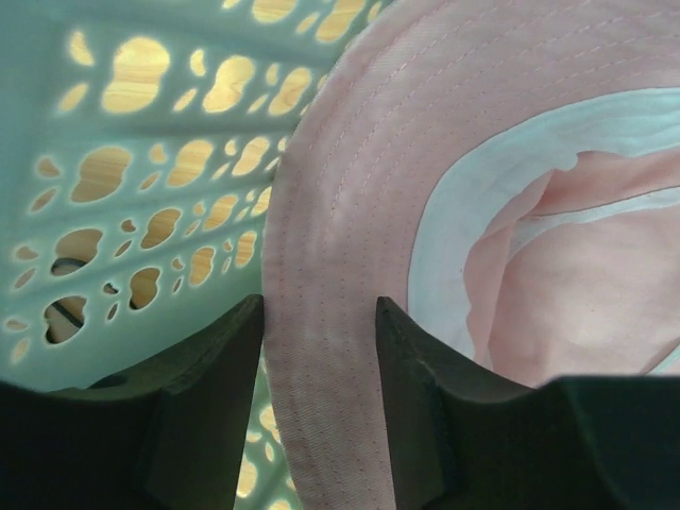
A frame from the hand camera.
Query: distance gripper fingertips→the pink hat? Answer in centimeters. Number only.
Result: 7.1
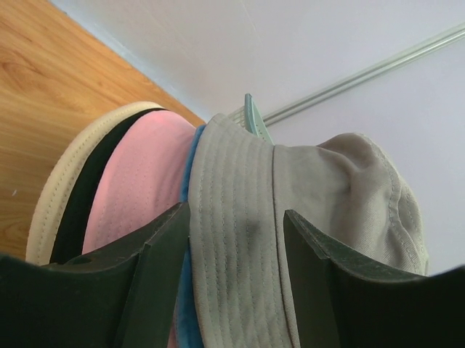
Query: distance gripper fingertips→the grey hat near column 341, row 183? Answer in centimeters. Number only.
Result: 6.7
